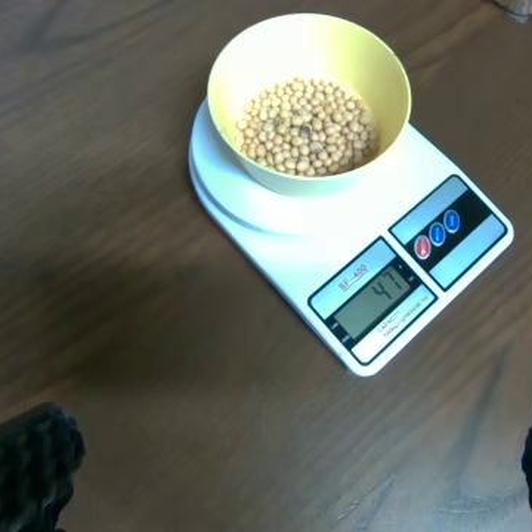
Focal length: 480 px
Measured from the fingertips, the scale at (423, 253) is twenty-four centimetres away.
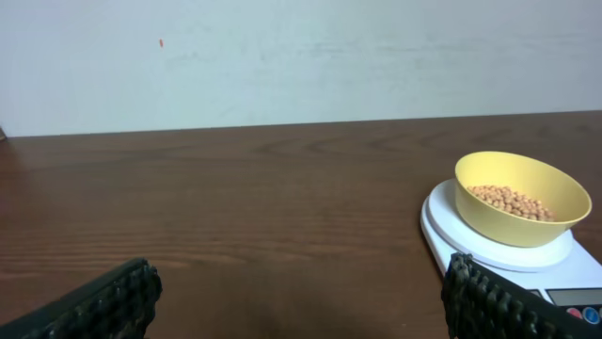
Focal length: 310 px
Measured from the fingertips, the scale at (451, 229) is twenty-seven centimetres away.
